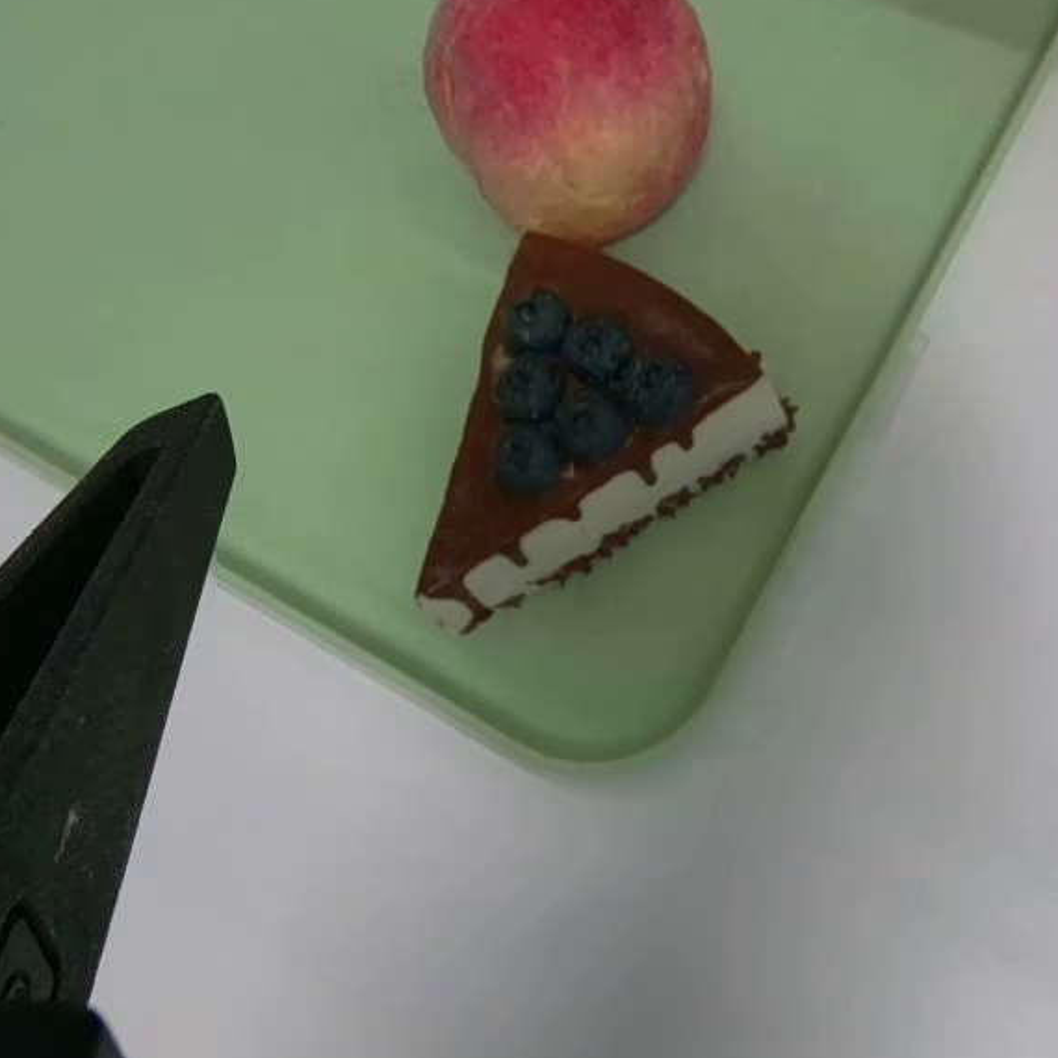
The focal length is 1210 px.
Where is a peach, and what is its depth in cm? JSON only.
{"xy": [568, 75], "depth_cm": 27.0}
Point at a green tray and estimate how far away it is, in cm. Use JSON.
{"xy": [58, 164], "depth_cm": 37.1}
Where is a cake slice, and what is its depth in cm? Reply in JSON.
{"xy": [626, 405], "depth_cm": 26.4}
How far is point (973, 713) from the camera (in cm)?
27.9
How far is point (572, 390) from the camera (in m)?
0.27
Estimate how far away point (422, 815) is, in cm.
29.5
